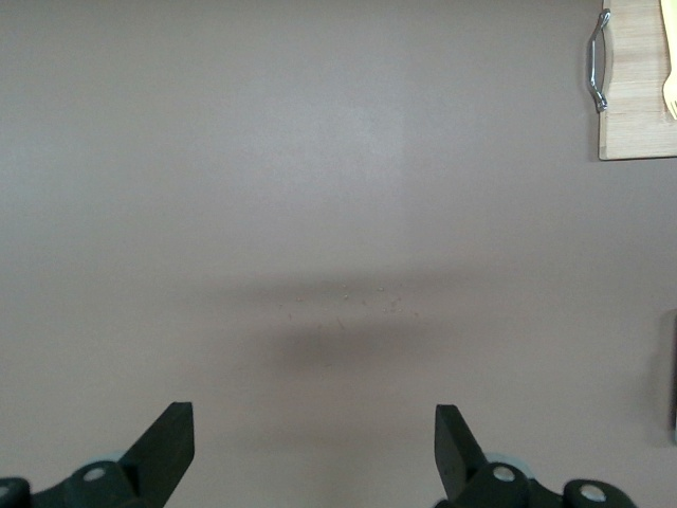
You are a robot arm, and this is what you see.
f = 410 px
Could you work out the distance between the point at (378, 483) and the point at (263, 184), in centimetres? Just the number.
45.8
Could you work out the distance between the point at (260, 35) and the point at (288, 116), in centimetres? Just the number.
10.4
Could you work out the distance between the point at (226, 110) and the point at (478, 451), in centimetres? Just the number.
50.9
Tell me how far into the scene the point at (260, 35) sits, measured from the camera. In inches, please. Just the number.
20.0
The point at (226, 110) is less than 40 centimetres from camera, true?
no
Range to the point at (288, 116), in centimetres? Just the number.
52.3
